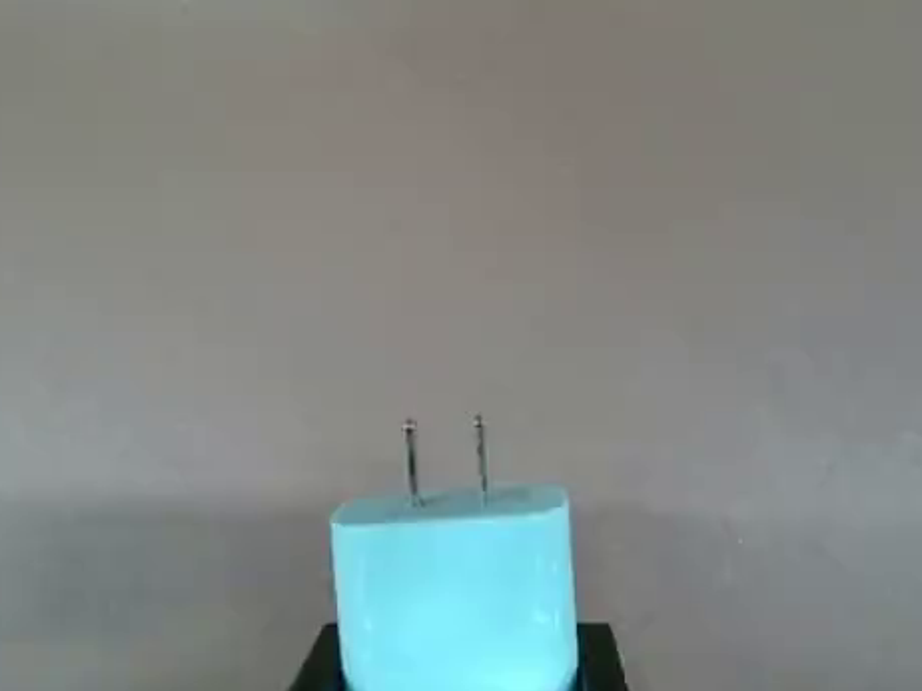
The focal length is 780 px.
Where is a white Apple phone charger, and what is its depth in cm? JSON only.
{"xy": [456, 588], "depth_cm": 12.5}
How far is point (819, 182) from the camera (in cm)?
21.2
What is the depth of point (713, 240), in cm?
21.0
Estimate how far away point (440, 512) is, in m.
0.129
